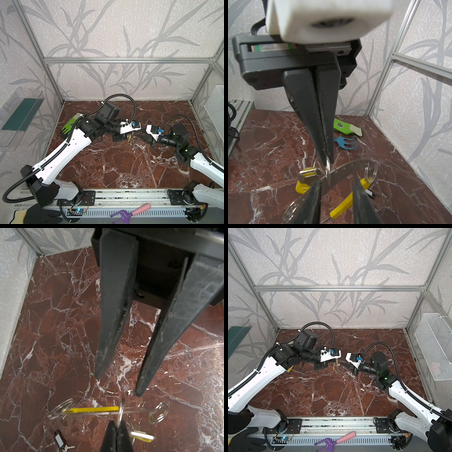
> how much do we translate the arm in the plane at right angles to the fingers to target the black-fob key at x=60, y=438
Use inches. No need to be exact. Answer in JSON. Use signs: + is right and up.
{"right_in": -6, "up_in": -12}
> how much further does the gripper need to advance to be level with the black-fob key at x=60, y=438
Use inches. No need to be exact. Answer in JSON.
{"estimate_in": 7}
